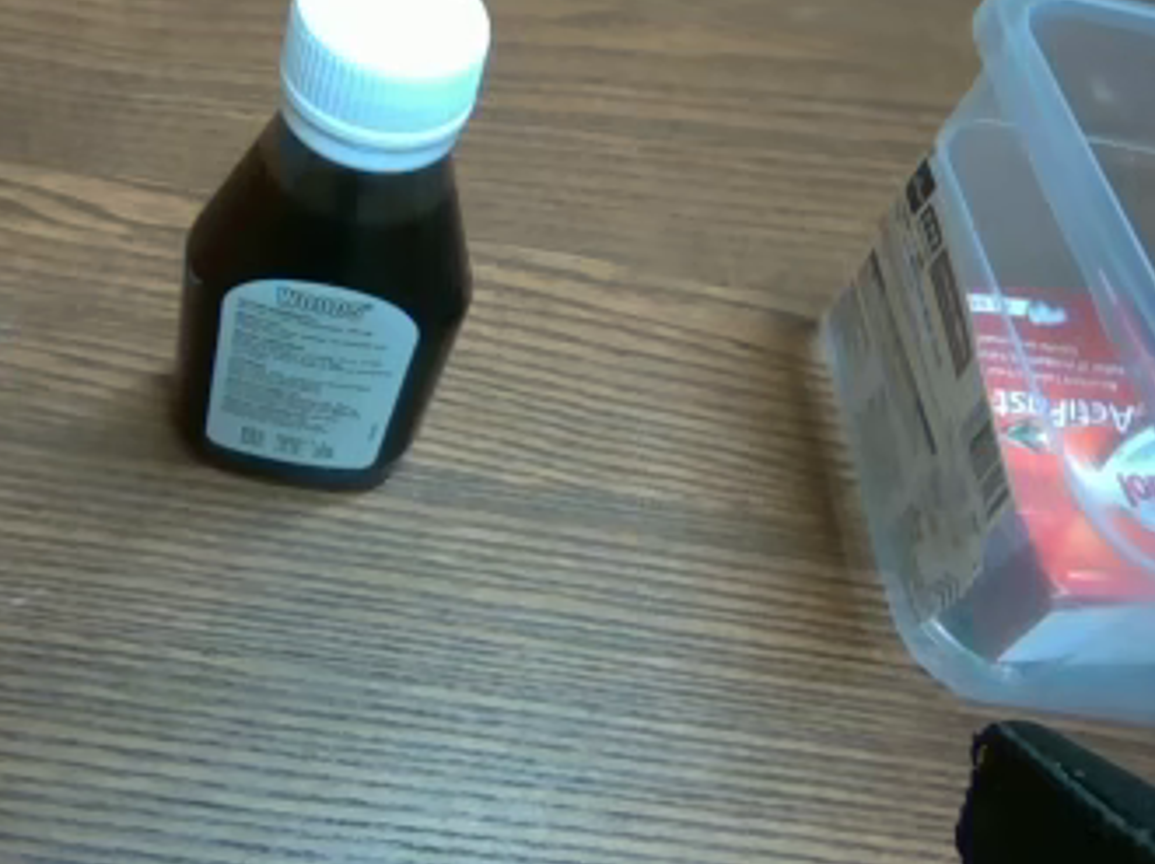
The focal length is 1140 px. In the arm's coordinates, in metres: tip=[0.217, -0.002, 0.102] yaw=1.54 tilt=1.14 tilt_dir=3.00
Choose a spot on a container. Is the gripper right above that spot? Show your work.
Container: at (1139, 578)
Going straight down, the gripper lands: below the picture
Error right in the picture ≈ 0.140 m
Error up in the picture ≈ 0.058 m
Picture right, in the arm's axes = (cos(yaw), sin(yaw)) = (cos(1.54), sin(1.54)) = (0.031, 1.000)
Picture up, in the arm's axes = (-sin(yaw), cos(yaw)) = (-1.000, 0.031)
Move = error right × picture right + error up × picture up = 0.140 × (0.031, 1.000) + 0.058 × (-1.000, 0.031) = (-0.054, 0.142) m
New position = tip + move = (0.217, -0.002) + (-0.054, 0.142) = (0.163, 0.140) m
Distance to move = √((-0.054)² + 0.142²) = 0.152 m
Lined up (within 0.02 m)? 0.152 ≥ 0.02, so no
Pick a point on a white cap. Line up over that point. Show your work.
White cap: at (386, 47)
Going straight down, the gripper lands: below the picture
Error right in the picture ≈ -0.002 m
Error up in the picture ≈ 0.101 m
Picture right, in the arm's axes = (cos(yaw), sin(yaw)) = (cos(1.54), sin(1.54)) = (0.031, 1.000)
Picture up, in the arm's axes = (-sin(yaw), cos(yaw)) = (-1.000, 0.031)
Move = error right × picture right + error up × picture up = -0.002 × (0.031, 1.000) + 0.101 × (-1.000, 0.031) = (-0.101, 0.001) m
New position = tip + move = (0.217, -0.002) + (-0.101, 0.001) = (0.116, -0.001) m
Distance to move = √((-0.101)² + 0.001²) = 0.101 m
Lined up to begin with (within 0.02 m)? 0.101 ≥ 0.02, so no
